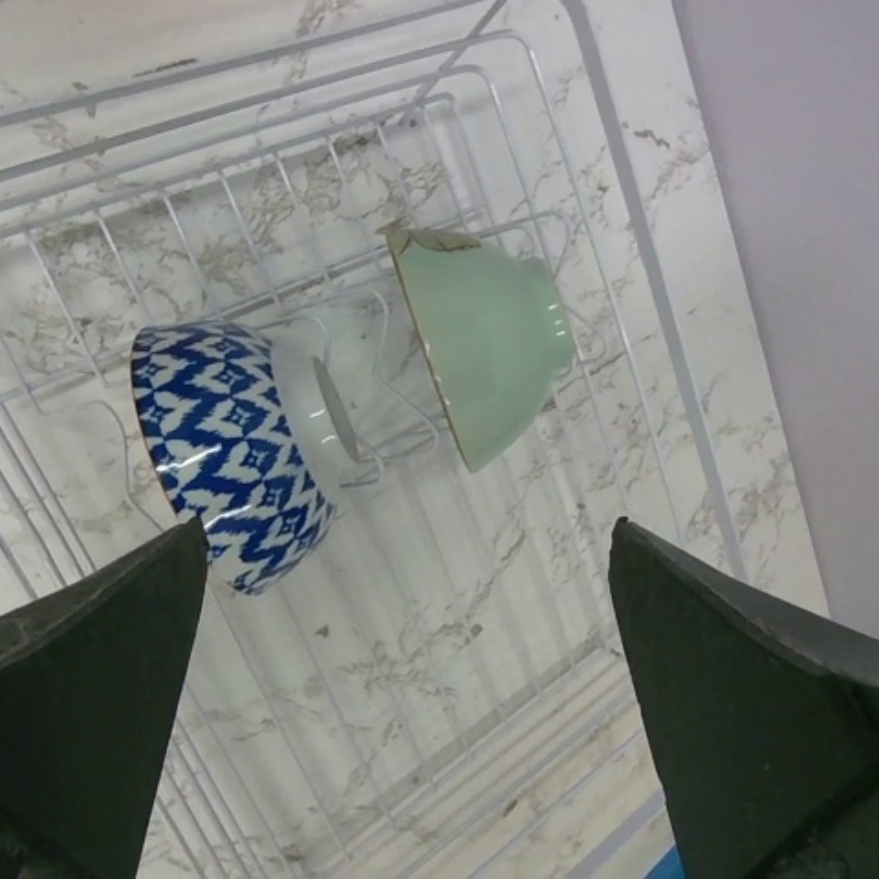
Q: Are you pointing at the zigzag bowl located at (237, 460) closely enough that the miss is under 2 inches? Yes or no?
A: No.
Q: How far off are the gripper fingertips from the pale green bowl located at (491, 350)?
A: 6.5 inches.
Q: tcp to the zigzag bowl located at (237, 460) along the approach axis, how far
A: 2.9 inches.
